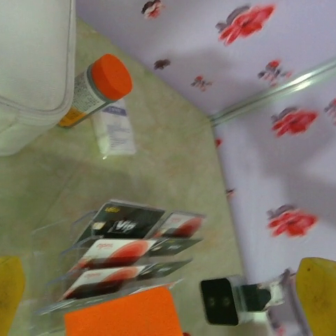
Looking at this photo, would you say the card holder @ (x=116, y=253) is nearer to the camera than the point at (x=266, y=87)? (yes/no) yes
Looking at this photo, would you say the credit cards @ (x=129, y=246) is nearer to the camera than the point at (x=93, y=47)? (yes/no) yes
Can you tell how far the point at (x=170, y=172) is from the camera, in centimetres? About 57.0 cm from the camera.
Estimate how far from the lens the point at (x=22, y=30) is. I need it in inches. I'd say 9.5 in.
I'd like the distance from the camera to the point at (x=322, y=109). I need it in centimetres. It's roughly 74.3 cm from the lens.
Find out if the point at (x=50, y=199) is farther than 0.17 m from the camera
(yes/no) yes
